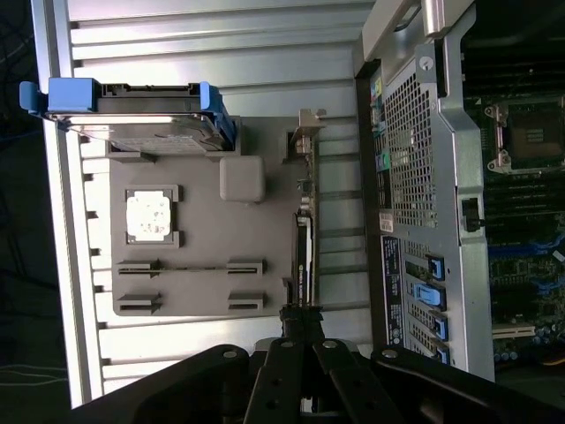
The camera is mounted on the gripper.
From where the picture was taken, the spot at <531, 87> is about 35.0 cm away.
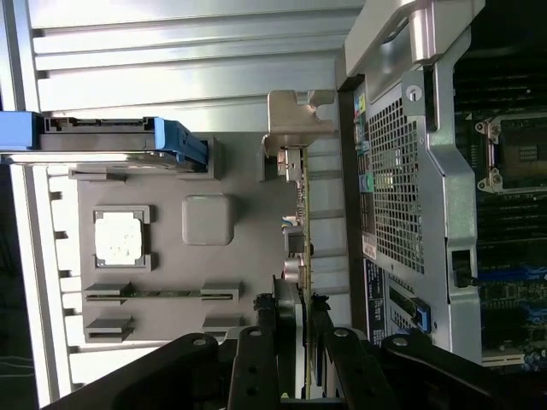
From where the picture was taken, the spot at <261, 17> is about 32.8 cm away.
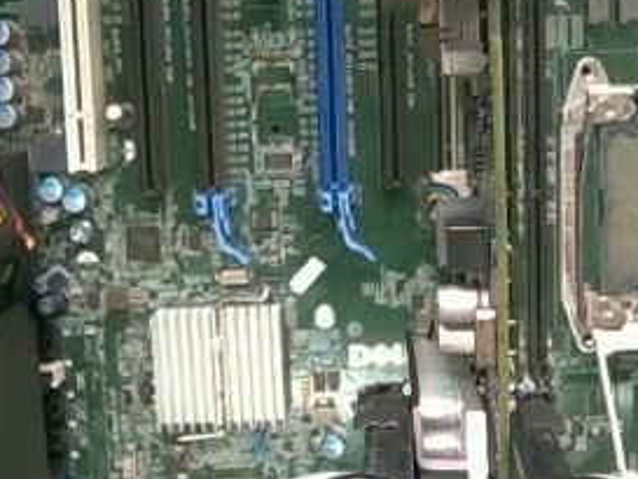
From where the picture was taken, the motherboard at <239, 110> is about 31.2 cm away.
